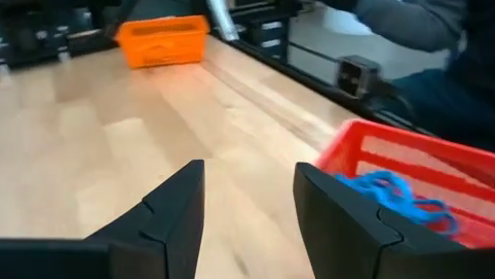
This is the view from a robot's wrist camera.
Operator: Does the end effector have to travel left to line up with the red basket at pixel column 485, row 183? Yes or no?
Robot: No
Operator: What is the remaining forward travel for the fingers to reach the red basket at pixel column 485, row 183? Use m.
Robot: 0.132 meters
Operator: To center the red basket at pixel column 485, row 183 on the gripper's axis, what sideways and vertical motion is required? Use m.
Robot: Right: 0.204 meters / down: 0.084 meters
